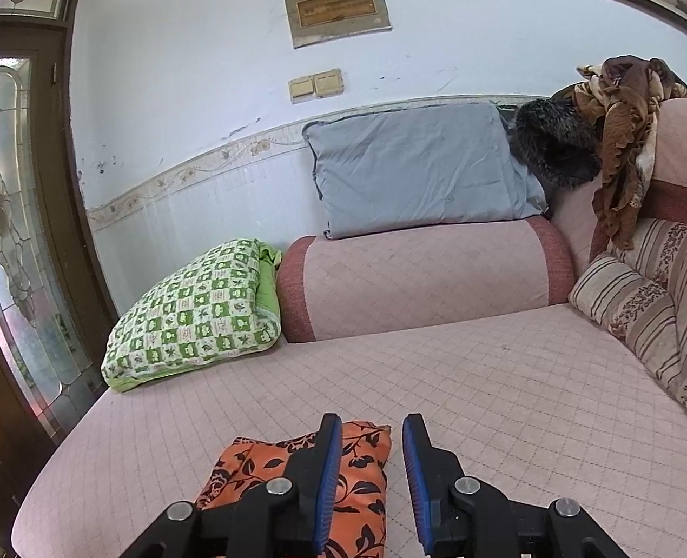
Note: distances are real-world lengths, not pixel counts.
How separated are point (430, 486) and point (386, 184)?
888 mm

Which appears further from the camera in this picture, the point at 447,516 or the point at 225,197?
the point at 225,197

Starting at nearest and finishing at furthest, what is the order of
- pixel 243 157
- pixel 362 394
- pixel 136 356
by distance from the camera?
1. pixel 362 394
2. pixel 136 356
3. pixel 243 157

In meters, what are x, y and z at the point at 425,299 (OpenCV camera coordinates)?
(0.200, 0.049, 0.792)

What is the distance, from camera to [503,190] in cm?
83.5

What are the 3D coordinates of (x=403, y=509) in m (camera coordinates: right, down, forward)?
(0.068, 0.270, 0.317)

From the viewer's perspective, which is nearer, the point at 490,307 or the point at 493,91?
the point at 490,307

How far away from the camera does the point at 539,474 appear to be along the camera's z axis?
305 mm

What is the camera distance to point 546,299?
745mm

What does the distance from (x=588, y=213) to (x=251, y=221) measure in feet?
3.472

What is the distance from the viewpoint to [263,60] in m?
0.946

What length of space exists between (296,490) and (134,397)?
85.2 cm

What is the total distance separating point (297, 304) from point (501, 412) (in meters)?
0.568

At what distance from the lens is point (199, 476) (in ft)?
1.362

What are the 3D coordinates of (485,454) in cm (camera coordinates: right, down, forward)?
(18.9, 23.0, 36.6)

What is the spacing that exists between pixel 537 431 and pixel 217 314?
695mm

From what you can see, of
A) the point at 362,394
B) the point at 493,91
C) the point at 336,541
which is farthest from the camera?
the point at 493,91

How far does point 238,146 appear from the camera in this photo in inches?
41.24

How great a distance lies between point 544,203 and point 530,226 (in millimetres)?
135

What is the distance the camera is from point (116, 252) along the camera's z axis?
1.213m

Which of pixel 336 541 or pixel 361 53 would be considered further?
pixel 361 53

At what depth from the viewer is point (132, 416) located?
2.000 feet

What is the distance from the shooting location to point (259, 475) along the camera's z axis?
35.2cm
